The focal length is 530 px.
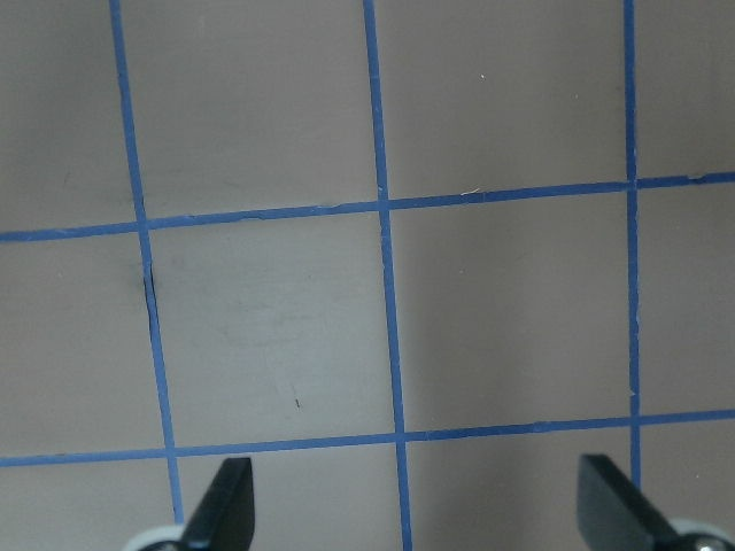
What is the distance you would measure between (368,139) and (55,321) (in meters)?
0.37

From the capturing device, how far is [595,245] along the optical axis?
1.708 feet

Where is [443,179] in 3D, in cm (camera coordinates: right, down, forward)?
(6.9, -9.2, 51.7)

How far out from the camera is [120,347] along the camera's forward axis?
21.42 inches

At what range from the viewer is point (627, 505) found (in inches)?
4.64

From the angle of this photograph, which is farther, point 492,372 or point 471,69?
point 492,372

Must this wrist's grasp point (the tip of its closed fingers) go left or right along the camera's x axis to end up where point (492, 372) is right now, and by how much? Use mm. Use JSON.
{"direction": "right", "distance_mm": 109}

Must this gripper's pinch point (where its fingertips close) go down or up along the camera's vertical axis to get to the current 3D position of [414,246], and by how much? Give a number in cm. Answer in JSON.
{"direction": "up", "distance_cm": 8.7}

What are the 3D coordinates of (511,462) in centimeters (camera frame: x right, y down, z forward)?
(14.4, 19.4, 54.9)

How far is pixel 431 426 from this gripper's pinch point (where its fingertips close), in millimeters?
402

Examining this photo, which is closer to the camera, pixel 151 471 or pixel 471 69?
pixel 471 69

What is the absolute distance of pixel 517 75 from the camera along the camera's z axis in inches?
19.82

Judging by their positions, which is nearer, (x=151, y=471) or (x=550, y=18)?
(x=550, y=18)

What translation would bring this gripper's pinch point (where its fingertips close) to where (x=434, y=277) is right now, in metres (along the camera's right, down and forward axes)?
(0.050, -0.056, 0.368)

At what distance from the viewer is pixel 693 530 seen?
1.814ft

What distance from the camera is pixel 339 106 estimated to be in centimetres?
51.1

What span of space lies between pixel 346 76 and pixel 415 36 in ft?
0.24

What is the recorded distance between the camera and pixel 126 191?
1.721 ft

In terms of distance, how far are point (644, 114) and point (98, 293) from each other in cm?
56.5

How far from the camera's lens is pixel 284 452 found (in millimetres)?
554

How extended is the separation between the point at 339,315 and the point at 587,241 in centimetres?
25.5

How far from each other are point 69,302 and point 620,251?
55.4cm

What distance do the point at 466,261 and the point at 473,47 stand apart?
0.20 m

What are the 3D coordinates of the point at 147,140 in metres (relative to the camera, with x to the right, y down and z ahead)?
(-0.220, -0.131, 0.518)

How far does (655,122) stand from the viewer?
1.659 feet
